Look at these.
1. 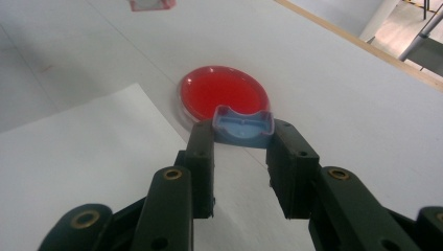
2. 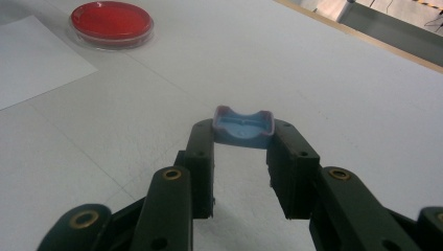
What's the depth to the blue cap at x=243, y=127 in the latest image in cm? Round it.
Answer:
9 centimetres
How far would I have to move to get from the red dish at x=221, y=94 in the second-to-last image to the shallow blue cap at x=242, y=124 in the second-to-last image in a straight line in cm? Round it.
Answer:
11 centimetres
